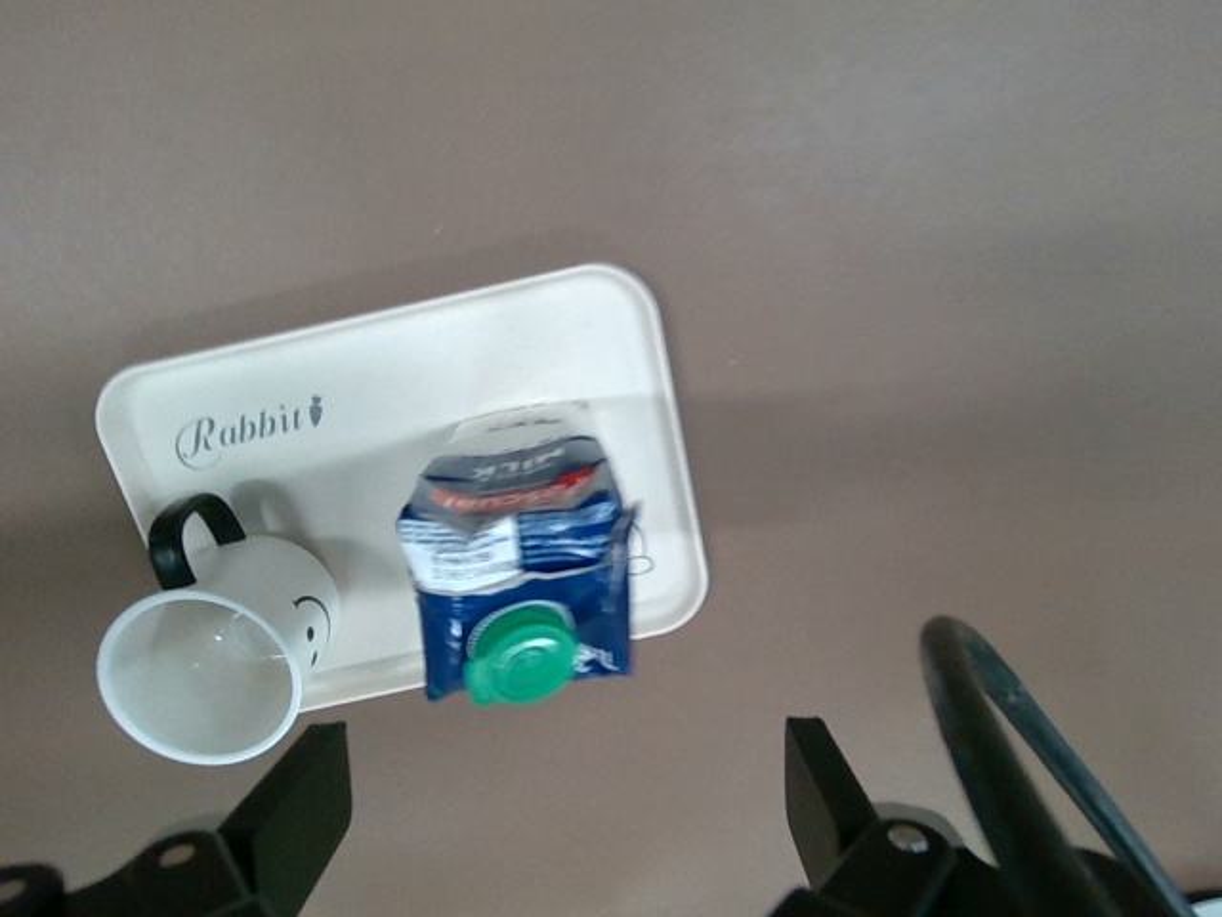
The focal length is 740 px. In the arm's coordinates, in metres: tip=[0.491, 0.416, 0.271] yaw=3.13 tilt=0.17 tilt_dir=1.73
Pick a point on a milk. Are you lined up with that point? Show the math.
Milk: at (518, 554)
Where the gripper would land: (574, 526)
Gap right in the picture ≈ -0.022 m
Gap up in the picture ≈ -0.009 m
Picture right, in the arm's axes = (cos(yaw), sin(yaw)) = (cos(3.13), sin(3.13)) = (-1.000, 0.012)
Picture up, in the arm's axes = (-sin(yaw), cos(yaw)) = (-0.012, -1.000)
Move = gap right · picture right + gap up · picture up = -0.022 · (-1.000, 0.012) + (-0.009) · (-0.012, -1.000) = (0.022, 0.009) m
Target = tip + move = (0.491, 0.416) + (0.022, 0.009) = (0.513, 0.425) m
Length of the move = √(0.022² + 0.009²) = 0.024 m
Lined up (within 0.02 m)? 0.024 ≥ 0.02, so no
